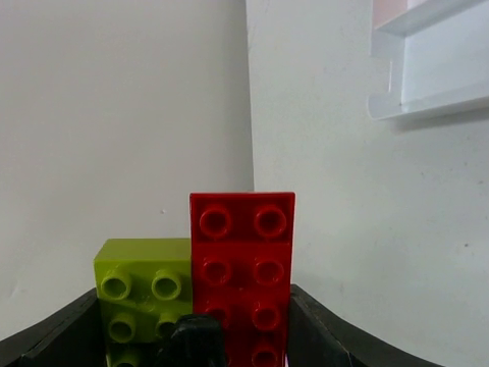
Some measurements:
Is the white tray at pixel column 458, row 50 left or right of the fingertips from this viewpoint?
right
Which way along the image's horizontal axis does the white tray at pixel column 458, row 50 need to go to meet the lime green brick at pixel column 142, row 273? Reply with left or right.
left
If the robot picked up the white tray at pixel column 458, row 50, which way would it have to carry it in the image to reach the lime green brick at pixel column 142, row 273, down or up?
down
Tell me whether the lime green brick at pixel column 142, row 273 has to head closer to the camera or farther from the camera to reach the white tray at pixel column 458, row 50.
farther
